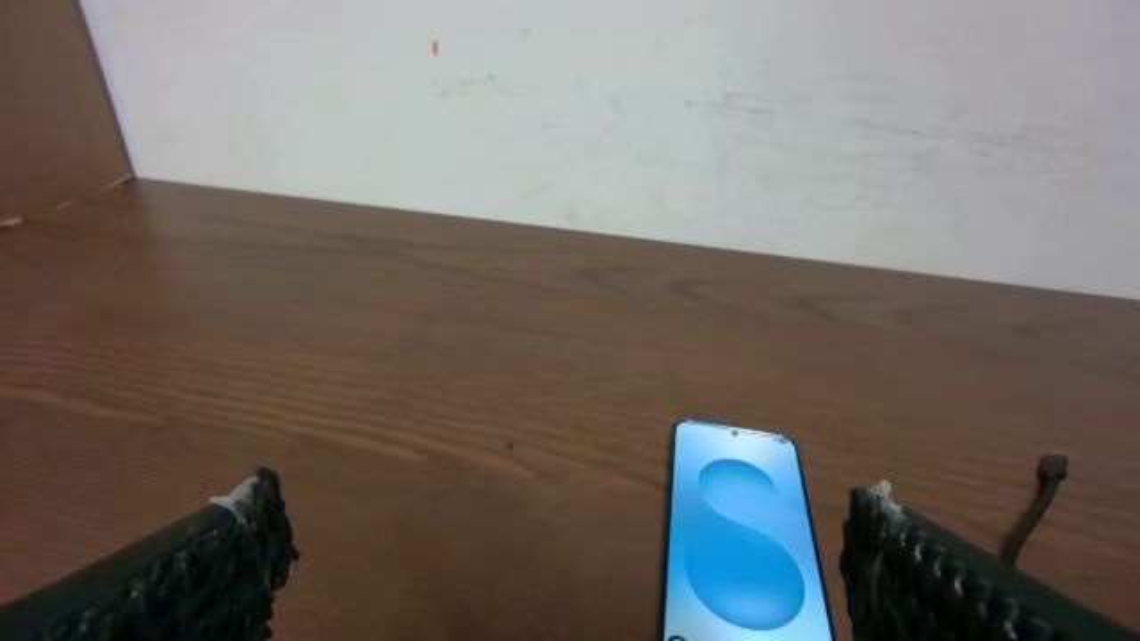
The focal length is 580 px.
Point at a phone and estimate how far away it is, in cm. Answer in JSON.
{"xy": [745, 593], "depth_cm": 26.1}
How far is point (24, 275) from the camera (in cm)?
45.1
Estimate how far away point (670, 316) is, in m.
0.482
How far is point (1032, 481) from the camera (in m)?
0.349
